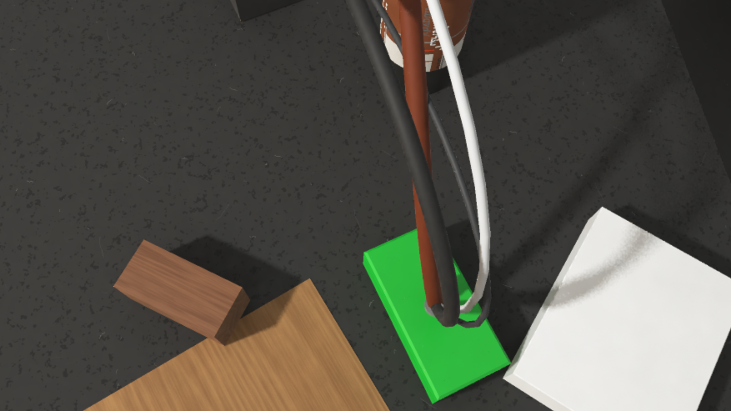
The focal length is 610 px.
Query: Tell me which of point <513, 176> and the block @ <183, 292> sits nearer to the lens.
Result: block @ <183, 292>
Query: how far away is point <414, 7> from the camera in this shot
(in inches) Number only.
Result: 13.1
Query: Does the camera see point <302, 6> at a greater distance than point <416, 102>?
Result: yes
Query: closer to camera: point <543, 257> or point <395, 110>?
Result: point <395, 110>
Query: Along the viewing direction, how far away is point <638, 303>, in inches? Number only.
Result: 18.9
